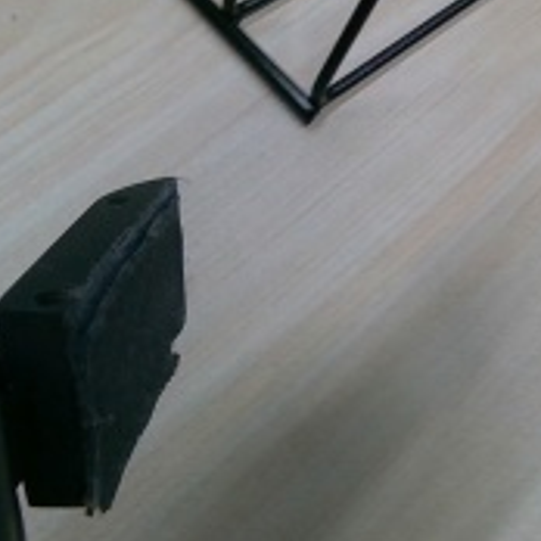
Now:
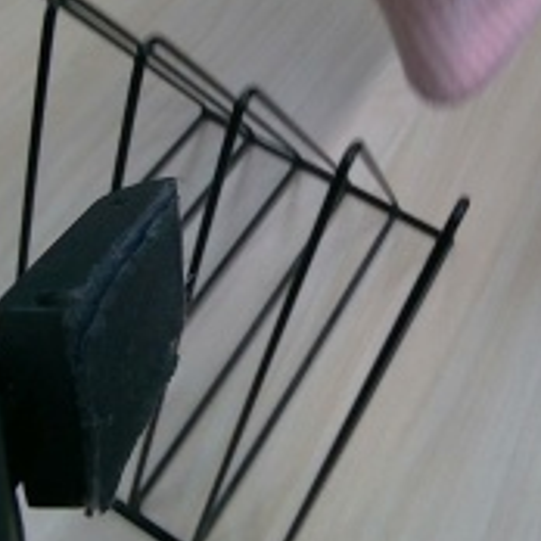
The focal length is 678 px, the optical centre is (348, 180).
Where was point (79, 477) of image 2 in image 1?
on the gripper
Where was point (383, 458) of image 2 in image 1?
out of view
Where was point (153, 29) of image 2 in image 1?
out of view
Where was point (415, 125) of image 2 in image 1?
out of view
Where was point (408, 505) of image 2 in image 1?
out of view
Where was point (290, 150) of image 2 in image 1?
out of view
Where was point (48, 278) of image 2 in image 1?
on the gripper
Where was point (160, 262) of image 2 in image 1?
on the gripper
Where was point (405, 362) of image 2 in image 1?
out of view
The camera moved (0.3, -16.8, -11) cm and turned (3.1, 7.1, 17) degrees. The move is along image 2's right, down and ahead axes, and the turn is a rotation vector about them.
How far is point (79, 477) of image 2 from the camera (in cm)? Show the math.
In image 1: it moves with the camera, so can't triangulate
Depth ≈ 6.9 cm
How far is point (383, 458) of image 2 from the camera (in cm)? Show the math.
In image 1: out of view, so can't triangulate
Depth ≈ 30.5 cm
